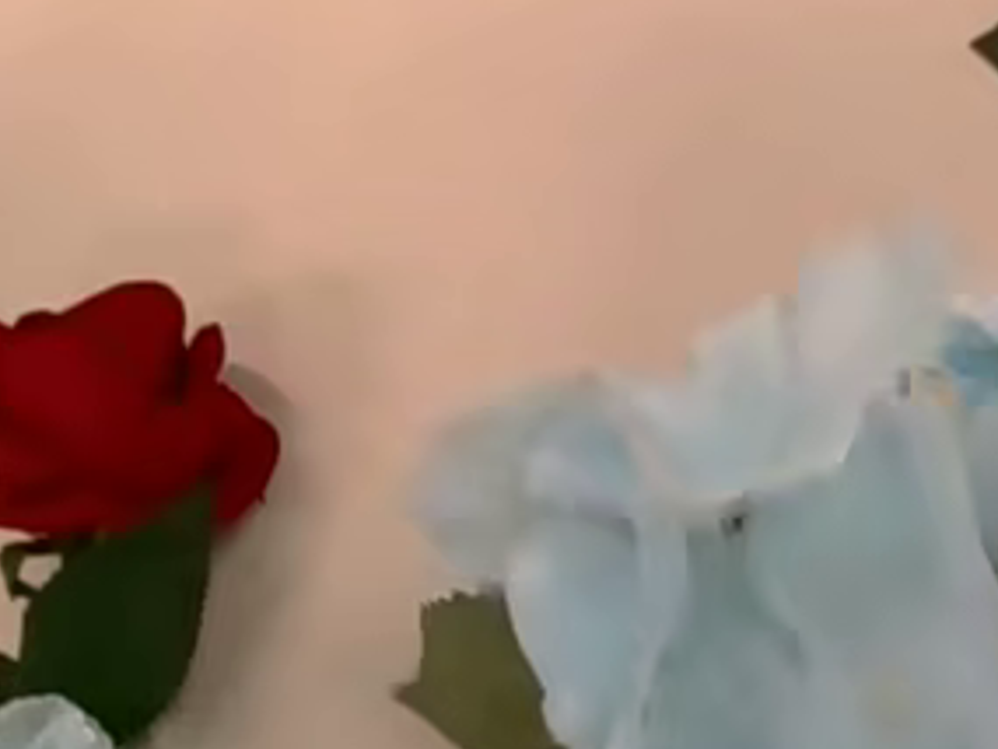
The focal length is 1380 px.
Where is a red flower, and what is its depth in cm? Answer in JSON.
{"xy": [113, 411], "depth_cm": 34.1}
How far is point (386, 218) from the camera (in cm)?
39.2
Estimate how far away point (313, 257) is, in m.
0.401
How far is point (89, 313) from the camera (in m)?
0.352
